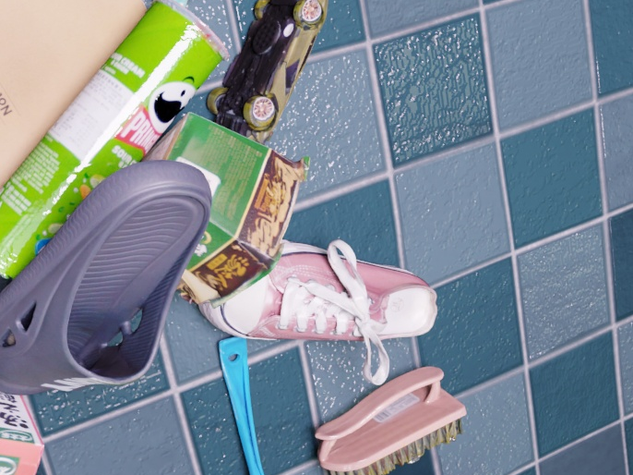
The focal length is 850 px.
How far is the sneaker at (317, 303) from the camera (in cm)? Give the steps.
Edges: (199, 305), (389, 371)
Actual size across the line of sight ≈ 17.7 cm
Size in pixels = √((389 − 199)² + (371 − 305)²) = 201 px
Distance = focal length × actual size / size in pixels = 850 × 17.7 / 201 = 74.9 cm
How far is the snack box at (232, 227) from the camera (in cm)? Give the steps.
Edges: (195, 114), (195, 303)
Actual size across the line of sight ≈ 14.6 cm
Size in pixels = 303 − 114 = 189 px
Distance = focal length × actual size / size in pixels = 850 × 14.6 / 189 = 65.7 cm
